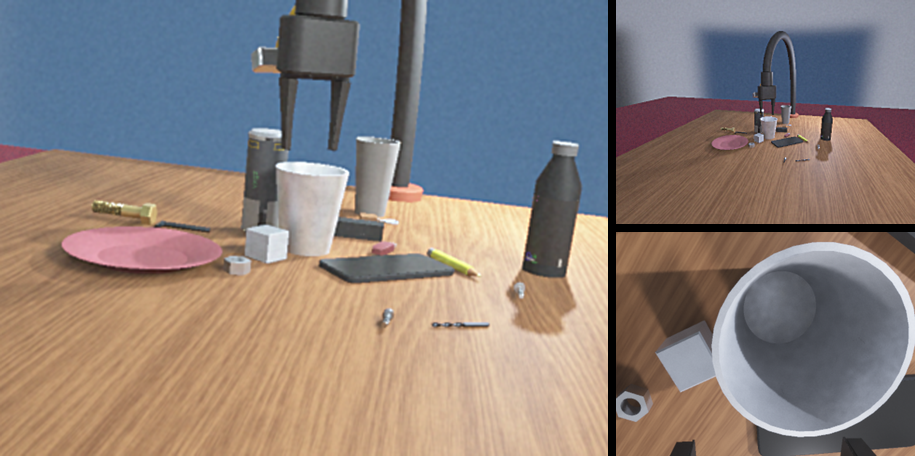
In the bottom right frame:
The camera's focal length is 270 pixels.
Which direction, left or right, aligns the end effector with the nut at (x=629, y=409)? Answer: left
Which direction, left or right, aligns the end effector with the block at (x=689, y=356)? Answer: left
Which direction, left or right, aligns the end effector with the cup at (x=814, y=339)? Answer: right
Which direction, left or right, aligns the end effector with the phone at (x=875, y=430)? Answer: right
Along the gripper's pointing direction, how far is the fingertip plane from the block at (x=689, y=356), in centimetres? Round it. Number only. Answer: 9
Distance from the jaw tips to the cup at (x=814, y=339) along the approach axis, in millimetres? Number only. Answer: 108
